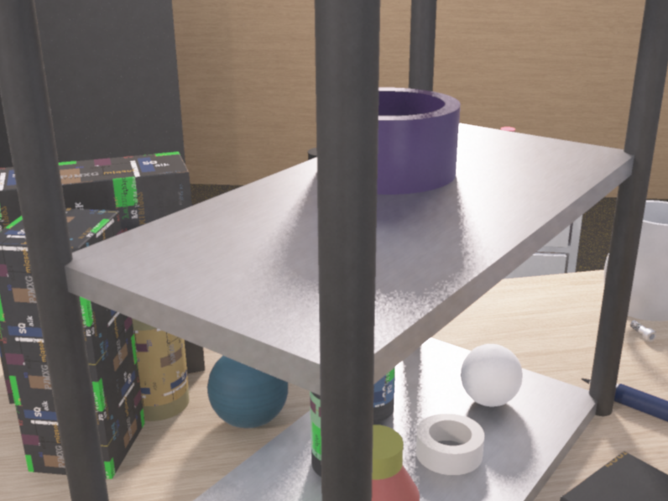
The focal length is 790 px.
> Which is nearer to the camera, would you say: the bolt located at (644, 331) or the ball located at (491, 375)? Use a full sentence.
In this photo, of the bolt located at (644, 331) and the ball located at (491, 375), the one closer to the camera is the ball.
> Which lies at the greater depth: the point at (53, 87) or the point at (393, 457)? Use a full sentence.
In this photo, of the point at (53, 87) and the point at (393, 457), the more distant one is the point at (53, 87).
> Which is further off, the point at (320, 306) or the point at (316, 404)? Use a full sentence.
Of the point at (320, 306) and the point at (316, 404), the one sitting further away is the point at (316, 404).
> Would you say the point at (157, 300) is behind the point at (604, 498), depth-wise, from the camera's view? True or false?
False
> What's the straight distance from the bolt located at (644, 331) over to the point at (320, 306)? Use a full sentence.
The estimated distance from the point at (320, 306) to the bolt located at (644, 331) is 58.4 centimetres.
> Find the distance between the point at (312, 319) and the camera. Use a full sentence.
The point at (312, 319) lies at roughly 34.9 centimetres from the camera.
